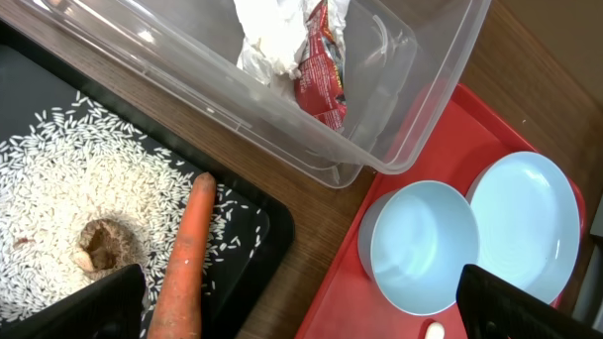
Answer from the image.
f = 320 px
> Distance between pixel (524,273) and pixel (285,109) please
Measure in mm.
376mm.
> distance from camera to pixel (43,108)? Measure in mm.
233mm.
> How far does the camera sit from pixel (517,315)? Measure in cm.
6.9cm.
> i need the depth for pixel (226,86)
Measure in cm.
24.2cm.
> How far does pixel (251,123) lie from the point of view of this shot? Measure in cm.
28.1cm.
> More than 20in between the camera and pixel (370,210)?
Nope.
